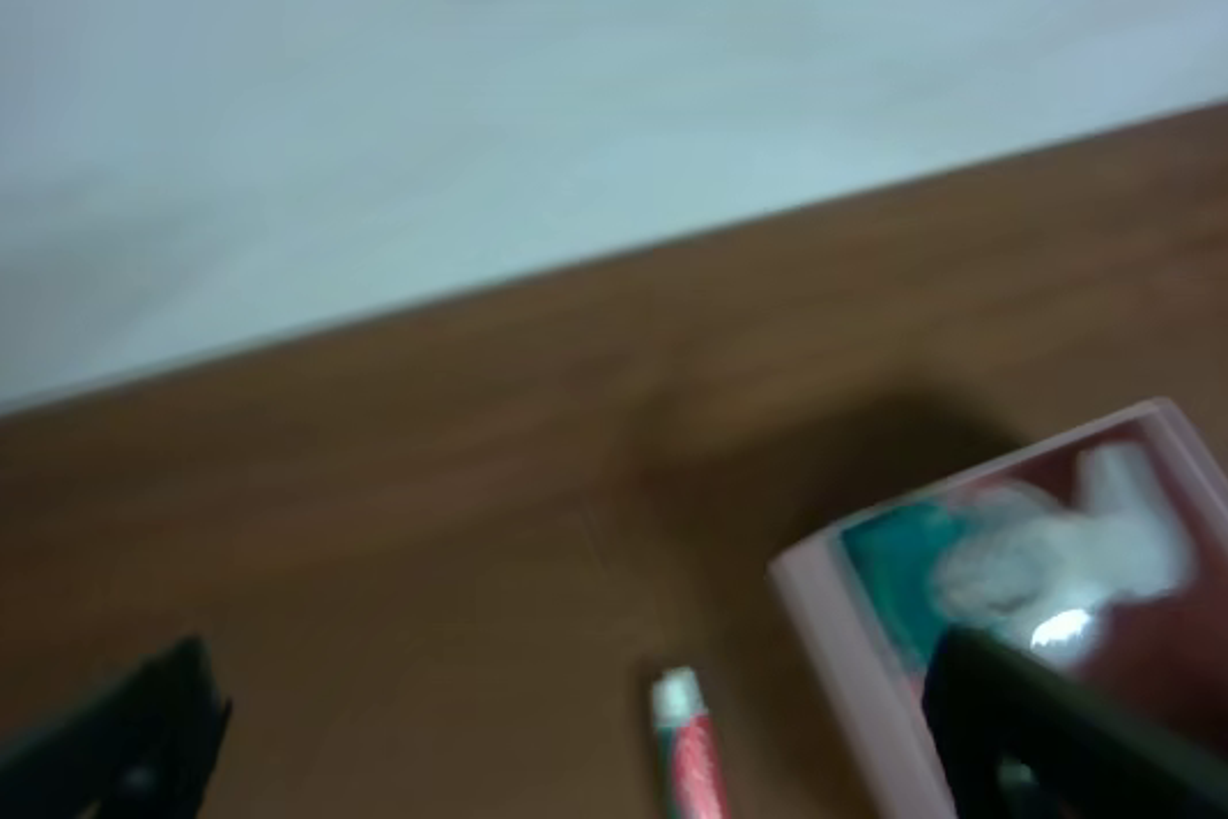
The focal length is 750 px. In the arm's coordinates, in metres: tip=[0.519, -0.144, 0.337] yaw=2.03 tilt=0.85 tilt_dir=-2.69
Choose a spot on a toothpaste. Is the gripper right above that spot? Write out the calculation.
Toothpaste: at (679, 712)
Where the gripper would land: (575, 702)
Offset right in the image ≈ 0.055 m
Offset up in the image ≈ -0.004 m
Image right, in the arm's axes = (cos(yaw), sin(yaw)) = (cos(2.03), sin(2.03)) = (-0.443, 0.896)
Image up, in the arm's axes = (-sin(yaw), cos(yaw)) = (-0.896, -0.443)
Move = offset right * image right + offset up * image up = 0.055 * (-0.443, 0.896) + (-0.004) * (-0.896, -0.443) = (-0.021, 0.051) m
Goal = tip + move = (0.519, -0.144) + (-0.021, 0.051) = (0.498, -0.093) m
Distance to move = sqrt((-0.021)^2 + 0.051^2) = 0.055 m
Lined up (within 0.02 m)? 0.055 >= 0.02, so no
